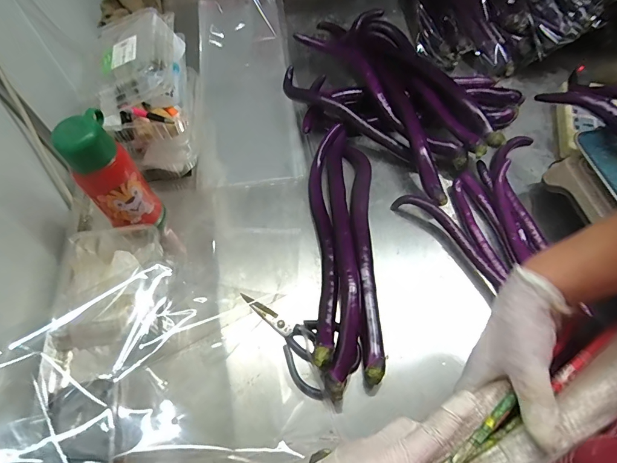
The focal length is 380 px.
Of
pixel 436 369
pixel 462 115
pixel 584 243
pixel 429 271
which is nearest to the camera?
pixel 584 243

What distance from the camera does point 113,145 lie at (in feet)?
1.675

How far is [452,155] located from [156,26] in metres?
0.520

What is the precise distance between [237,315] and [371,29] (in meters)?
0.649

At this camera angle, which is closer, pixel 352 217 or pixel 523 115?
pixel 352 217

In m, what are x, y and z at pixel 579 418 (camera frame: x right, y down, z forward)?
(0.189, 0.130, 0.264)

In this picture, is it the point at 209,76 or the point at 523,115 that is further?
the point at 209,76

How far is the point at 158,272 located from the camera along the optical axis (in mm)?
529

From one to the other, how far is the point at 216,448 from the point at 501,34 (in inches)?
35.60

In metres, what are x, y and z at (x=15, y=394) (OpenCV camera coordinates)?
(-0.349, 0.194, 0.451)

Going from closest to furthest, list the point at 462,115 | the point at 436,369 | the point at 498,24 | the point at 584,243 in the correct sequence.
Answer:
the point at 584,243, the point at 436,369, the point at 462,115, the point at 498,24

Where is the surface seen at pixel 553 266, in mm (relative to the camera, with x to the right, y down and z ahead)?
(191, 28, 295)

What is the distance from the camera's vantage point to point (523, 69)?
818mm

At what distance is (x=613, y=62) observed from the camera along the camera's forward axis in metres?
0.785

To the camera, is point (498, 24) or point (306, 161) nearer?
point (306, 161)

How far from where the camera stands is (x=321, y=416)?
488mm

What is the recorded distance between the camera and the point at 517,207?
617mm

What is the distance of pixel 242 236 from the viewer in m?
0.620

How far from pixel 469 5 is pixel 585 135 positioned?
422 millimetres

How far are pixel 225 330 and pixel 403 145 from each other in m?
0.431

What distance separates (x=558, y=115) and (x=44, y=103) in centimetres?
94.6

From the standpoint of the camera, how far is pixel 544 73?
82.2cm

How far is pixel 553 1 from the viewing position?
0.714 m
